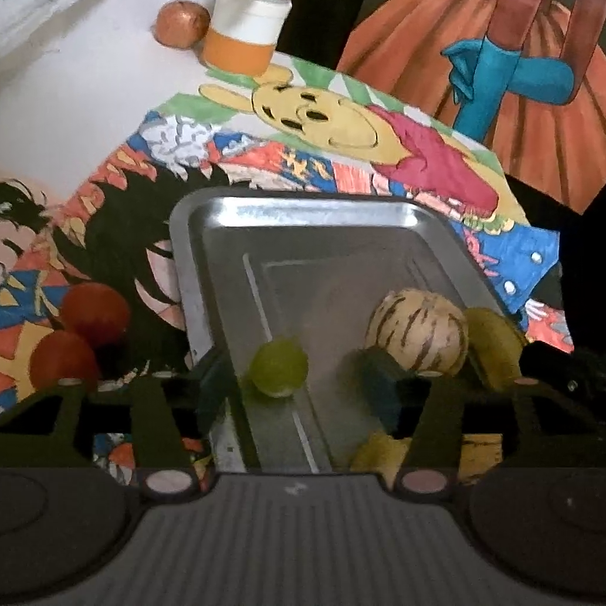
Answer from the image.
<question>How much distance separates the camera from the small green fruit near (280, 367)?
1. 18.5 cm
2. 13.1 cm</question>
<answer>1. 18.5 cm</answer>
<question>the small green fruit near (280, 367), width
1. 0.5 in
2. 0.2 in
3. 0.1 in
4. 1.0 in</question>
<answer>4. 1.0 in</answer>
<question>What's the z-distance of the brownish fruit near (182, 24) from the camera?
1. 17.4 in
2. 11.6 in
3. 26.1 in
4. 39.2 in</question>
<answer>1. 17.4 in</answer>
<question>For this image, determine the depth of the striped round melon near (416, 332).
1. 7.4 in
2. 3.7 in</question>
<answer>1. 7.4 in</answer>
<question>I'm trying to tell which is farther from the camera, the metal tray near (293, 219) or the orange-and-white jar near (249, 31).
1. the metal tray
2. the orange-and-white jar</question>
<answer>2. the orange-and-white jar</answer>
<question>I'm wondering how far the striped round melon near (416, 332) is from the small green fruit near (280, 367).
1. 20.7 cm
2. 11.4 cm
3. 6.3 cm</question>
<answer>3. 6.3 cm</answer>
